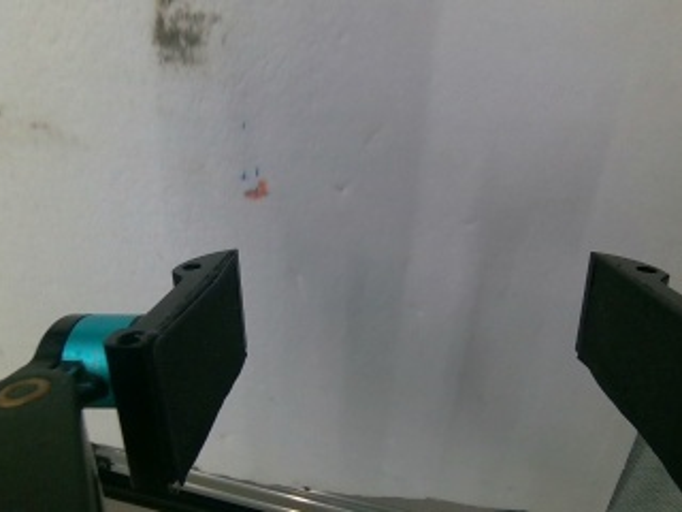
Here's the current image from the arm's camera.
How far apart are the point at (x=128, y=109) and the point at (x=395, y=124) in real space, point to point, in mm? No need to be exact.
89
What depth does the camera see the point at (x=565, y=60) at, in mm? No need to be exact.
125
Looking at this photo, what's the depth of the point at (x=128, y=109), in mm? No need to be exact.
158
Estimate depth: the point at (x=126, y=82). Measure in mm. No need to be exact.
155
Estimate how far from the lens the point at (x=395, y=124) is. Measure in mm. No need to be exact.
141
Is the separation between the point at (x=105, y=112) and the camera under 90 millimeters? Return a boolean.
false
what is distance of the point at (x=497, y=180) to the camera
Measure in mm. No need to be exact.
140
